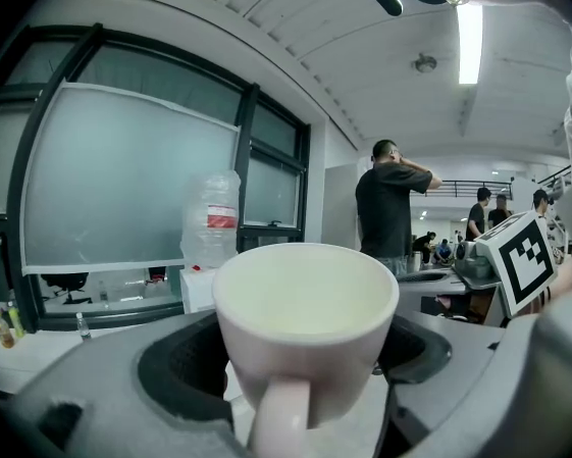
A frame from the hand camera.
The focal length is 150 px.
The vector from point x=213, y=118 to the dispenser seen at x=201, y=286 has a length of 1.31 m.
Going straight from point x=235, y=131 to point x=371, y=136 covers 2.29 m.
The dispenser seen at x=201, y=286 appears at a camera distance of 0.57 m.
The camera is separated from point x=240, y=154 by 1.24 m.
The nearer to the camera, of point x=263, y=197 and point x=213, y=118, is point x=213, y=118.
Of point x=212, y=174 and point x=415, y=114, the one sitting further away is point x=415, y=114.
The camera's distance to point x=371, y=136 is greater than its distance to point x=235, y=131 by 0.96 m.
